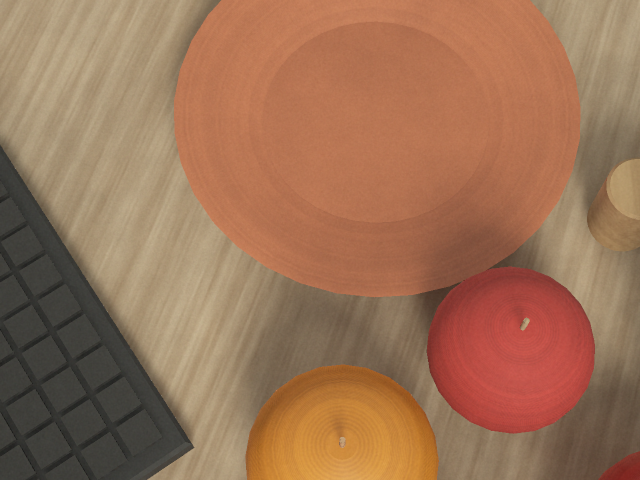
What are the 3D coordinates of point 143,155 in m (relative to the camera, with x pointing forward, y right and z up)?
(0.557, -0.095, 0.045)

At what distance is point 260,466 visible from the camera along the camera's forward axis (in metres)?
0.433

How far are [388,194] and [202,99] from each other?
0.111 meters

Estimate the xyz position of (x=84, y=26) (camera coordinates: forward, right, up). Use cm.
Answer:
(58.7, -13.3, 12.1)

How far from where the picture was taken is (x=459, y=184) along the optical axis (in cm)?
54.4

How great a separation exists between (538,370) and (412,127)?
16.8cm

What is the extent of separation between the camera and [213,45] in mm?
562

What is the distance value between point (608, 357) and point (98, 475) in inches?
9.91

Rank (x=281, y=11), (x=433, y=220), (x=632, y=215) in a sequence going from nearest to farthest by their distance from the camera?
(x=632, y=215), (x=433, y=220), (x=281, y=11)

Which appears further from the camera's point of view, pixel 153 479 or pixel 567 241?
pixel 567 241

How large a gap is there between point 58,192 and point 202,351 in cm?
11.8

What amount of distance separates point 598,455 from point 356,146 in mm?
198

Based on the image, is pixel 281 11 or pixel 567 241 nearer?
pixel 567 241

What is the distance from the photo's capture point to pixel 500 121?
554mm

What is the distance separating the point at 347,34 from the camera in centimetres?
57.8

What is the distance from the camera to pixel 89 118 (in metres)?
0.566

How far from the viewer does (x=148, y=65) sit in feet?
1.894

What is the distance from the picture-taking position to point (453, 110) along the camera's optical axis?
1.836ft

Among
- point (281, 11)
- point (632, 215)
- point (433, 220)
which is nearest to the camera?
point (632, 215)

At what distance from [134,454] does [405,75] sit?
24.7 cm

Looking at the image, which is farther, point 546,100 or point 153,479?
point 546,100

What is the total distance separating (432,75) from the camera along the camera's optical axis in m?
0.568

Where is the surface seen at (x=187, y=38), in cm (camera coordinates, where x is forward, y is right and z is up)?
(58.3, -7.4, 11.3)
